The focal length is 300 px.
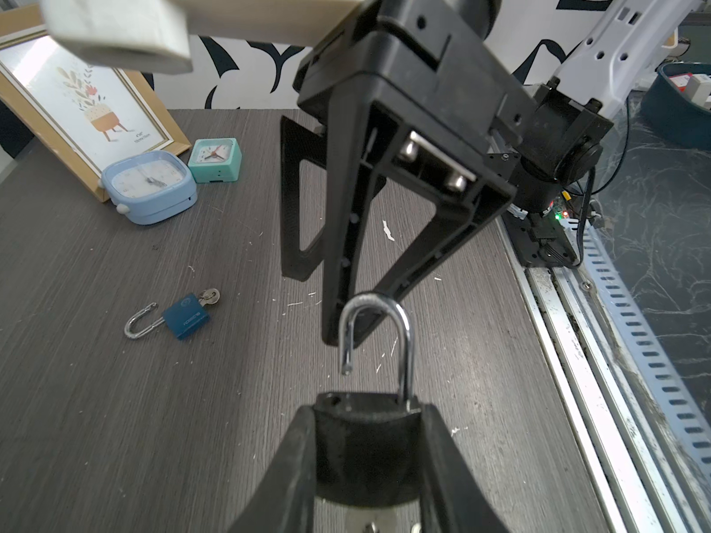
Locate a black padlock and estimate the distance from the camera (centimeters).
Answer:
(366, 447), 8.8 centimeters

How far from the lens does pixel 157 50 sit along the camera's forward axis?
0.283ft

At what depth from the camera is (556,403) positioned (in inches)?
11.37

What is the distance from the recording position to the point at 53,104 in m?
0.370

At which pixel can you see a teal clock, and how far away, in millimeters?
(214, 159), 433 millimeters

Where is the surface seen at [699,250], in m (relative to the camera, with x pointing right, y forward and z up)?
(0.451, 0.373, 0.019)

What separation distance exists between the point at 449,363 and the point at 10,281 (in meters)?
0.505

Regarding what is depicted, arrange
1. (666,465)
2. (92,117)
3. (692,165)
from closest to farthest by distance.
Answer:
(666,465), (92,117), (692,165)

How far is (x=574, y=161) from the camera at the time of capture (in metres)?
0.313

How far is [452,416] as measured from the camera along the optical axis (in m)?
0.283

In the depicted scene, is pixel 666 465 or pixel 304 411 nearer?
pixel 304 411

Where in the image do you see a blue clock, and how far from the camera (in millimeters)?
(149,184), 393 millimeters

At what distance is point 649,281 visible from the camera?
35.3cm

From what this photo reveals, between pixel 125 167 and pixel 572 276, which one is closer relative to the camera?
pixel 572 276

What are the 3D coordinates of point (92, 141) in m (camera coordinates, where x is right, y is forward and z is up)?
(-0.347, 0.401, 0.155)

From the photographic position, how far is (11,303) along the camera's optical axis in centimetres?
34.5

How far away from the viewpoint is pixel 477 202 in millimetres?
109

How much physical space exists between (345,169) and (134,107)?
494 mm

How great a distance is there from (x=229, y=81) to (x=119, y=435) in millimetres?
564

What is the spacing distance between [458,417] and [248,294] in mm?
253
